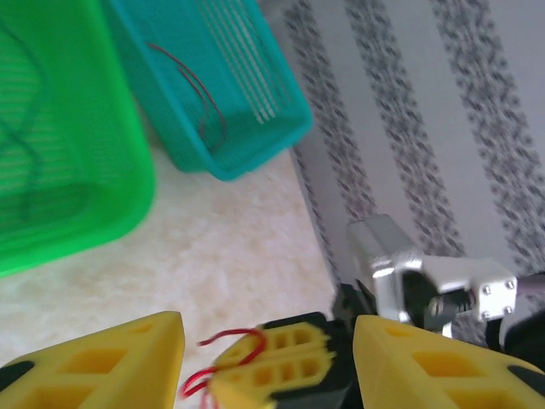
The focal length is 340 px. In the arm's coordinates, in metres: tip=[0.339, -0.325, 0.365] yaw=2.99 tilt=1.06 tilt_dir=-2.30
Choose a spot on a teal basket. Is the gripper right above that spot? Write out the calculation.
Teal basket: pixel (248, 163)
Spot straight below the gripper: (22, 330)
Gap right in the image ≈ 0.187 m
Gap up in the image ≈ 0.214 m
Image right, in the arm's axes = (cos(yaw), sin(yaw)) = (cos(2.99), sin(2.99)) = (-0.989, 0.151)
Image up, in the arm's axes = (-sin(yaw), cos(yaw)) = (-0.151, -0.989)
Move = gap right · image right + gap up · image up = 0.187 · (-0.989, 0.151) + 0.214 · (-0.151, -0.989) = (-0.217, -0.183) m
Target = tip + move = (0.339, -0.325) + (-0.217, -0.183) = (0.122, -0.508) m
Length of the move = √((-0.217)² + (-0.183)²) = 0.284 m
Lined up (within 0.02 m)? 0.284 ≥ 0.02, so no
